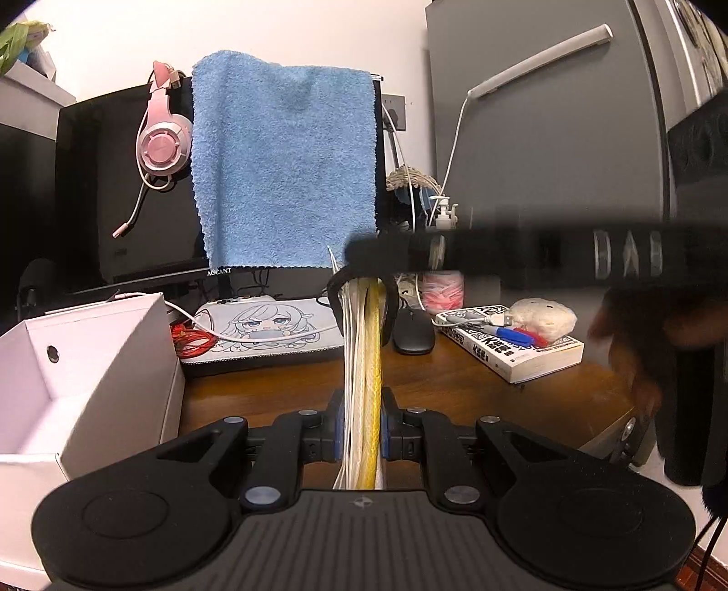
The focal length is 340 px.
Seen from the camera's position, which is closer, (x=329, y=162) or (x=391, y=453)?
(x=391, y=453)

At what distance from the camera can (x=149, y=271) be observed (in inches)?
18.40

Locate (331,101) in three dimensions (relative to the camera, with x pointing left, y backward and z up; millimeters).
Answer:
(57, -493, 370)

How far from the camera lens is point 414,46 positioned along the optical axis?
2.017 ft

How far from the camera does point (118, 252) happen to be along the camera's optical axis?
1.423 feet

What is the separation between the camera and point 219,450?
0.074m

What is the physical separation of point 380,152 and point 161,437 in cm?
55.0

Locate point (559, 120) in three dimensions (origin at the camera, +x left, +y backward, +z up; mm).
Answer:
(-260, -339, 262)

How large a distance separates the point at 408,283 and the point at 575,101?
0.420 m

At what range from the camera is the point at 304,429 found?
0.319 ft

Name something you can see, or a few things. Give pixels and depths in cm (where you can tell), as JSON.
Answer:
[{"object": "pink headset", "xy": [162, 145], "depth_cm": 37.5}, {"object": "grey cabinet", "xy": [546, 136], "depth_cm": 37.1}, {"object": "book", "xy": [514, 350], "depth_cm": 35.8}, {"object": "blue towel", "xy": [285, 172], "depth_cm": 49.2}, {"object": "open white box", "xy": [82, 363], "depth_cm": 15.6}, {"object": "black band", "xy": [359, 280]}]

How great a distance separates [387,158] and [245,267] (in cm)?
40.0

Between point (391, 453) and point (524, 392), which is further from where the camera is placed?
point (524, 392)

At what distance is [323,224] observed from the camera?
21.63 inches

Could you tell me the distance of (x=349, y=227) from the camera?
0.569 m

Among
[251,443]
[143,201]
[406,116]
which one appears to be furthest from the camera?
[406,116]

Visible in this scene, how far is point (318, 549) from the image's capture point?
46 mm

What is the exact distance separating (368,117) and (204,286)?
43.1 centimetres
